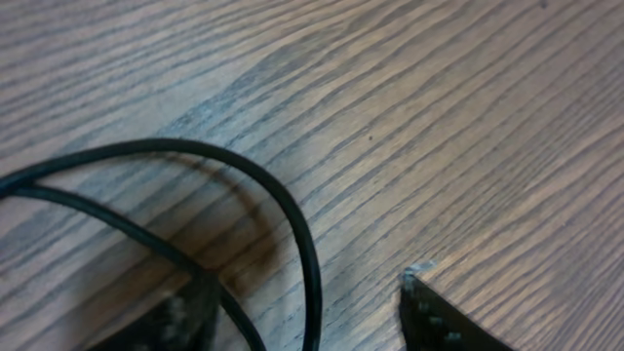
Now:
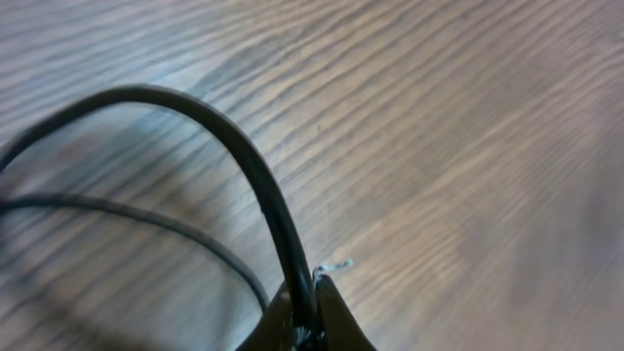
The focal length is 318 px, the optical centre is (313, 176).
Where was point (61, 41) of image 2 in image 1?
[75, 45]
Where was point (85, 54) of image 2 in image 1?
[99, 58]
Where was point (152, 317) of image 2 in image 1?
out of view
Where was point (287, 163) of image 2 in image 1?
[332, 184]
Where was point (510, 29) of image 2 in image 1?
[603, 16]
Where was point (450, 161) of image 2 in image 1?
[537, 178]
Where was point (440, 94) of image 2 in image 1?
[518, 96]
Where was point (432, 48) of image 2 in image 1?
[505, 42]
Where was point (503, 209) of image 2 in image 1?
[612, 240]
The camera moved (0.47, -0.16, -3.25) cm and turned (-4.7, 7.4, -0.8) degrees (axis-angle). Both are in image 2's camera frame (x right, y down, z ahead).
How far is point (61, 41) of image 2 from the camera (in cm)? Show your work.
Match in image 1: (75, 45)
Lens distortion: small
With the camera's turn undone = (75, 45) rotated by (4.7, -7.4, 0.8) degrees = (-6, -9)
Disparity in x = -6 - 61 = -67 px
Pixels from centre = -6 - 313 = -319 px
Depth = (focal length * move right - pixels from centre * move ahead) / disparity = (318 * 0.47 - (-319) * (-3.25)) / (-67) = (149.46 - 1036.75) / (-67) = -887.29 / (-67) = 13.2 cm
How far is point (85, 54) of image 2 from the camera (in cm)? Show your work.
Match in image 1: (99, 58)
Lens distortion: small
With the camera's turn undone = (99, 58) rotated by (4.7, -7.4, 0.8) degrees = (25, 9)
Disparity in x = 25 - 85 = -60 px
Pixels from centre = 25 - 313 = -288 px
Depth = (focal length * move right - pixels from centre * move ahead) / disparity = (318 * 0.47 - (-288) * (-3.25)) / (-60) = (149.46 - 936) / (-60) = -786.54 / (-60) = 13.1 cm
